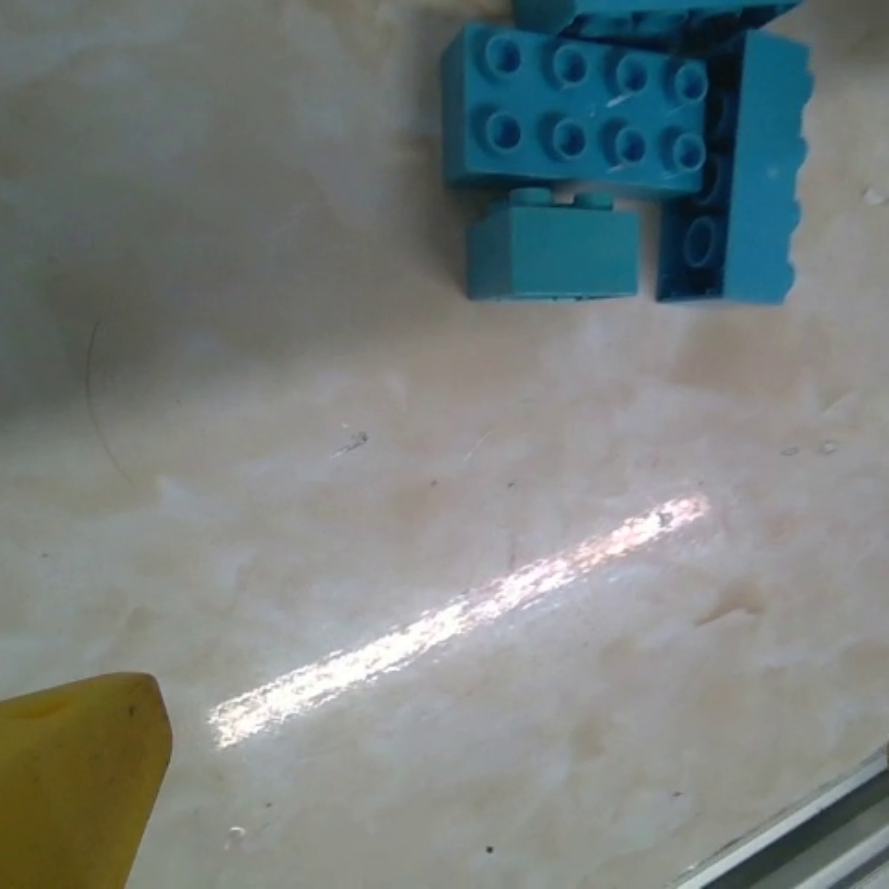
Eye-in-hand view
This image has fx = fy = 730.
How far forward is the eight-stud blue brick located at (539, 110), measured from the fingertips along where the gripper points in cm? Just the number.

11.5

How much should the claw move across and up or down to aim at the eight-stud blue brick located at (539, 110) in cm?

0.2 to the right and 6.9 up

